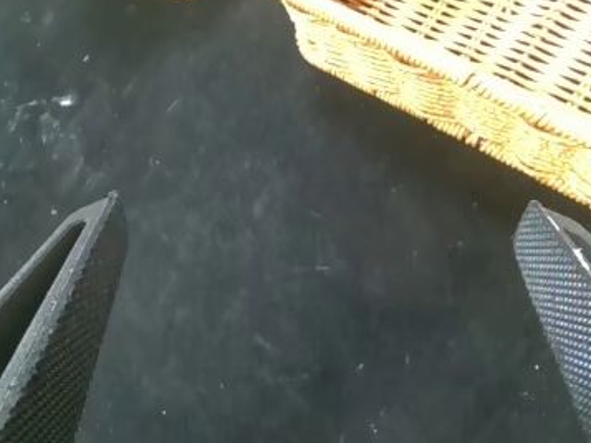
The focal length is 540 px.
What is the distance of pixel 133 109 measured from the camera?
35.3 centimetres

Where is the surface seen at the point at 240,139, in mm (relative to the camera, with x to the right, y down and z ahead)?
(-32, -48, 318)

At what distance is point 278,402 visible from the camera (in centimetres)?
26.4

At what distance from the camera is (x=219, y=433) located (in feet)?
0.89

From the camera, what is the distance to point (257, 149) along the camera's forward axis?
312mm

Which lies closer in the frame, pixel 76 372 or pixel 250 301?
pixel 76 372

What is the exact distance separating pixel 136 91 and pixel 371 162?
0.17m

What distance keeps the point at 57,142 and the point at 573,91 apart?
316 mm

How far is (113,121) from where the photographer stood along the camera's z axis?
35.7 centimetres

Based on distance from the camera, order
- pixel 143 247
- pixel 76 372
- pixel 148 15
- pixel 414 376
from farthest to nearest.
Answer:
pixel 148 15
pixel 143 247
pixel 414 376
pixel 76 372

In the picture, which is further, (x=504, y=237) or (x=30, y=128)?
(x=30, y=128)

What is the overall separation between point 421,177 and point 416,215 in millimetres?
20

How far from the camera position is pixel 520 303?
0.24 meters

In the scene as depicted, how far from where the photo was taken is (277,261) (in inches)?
11.32

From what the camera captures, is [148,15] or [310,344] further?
[148,15]

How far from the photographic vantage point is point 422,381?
245 mm

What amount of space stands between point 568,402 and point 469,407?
0.04 metres

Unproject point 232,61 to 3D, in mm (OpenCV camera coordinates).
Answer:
(-39, -99, 337)

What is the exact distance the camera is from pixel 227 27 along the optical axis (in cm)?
34.6

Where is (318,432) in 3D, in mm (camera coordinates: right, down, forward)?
(11, 101, 254)

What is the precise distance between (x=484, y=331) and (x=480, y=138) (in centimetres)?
9.2

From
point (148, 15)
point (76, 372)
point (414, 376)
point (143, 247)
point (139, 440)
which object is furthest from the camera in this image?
point (148, 15)

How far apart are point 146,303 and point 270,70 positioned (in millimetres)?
156
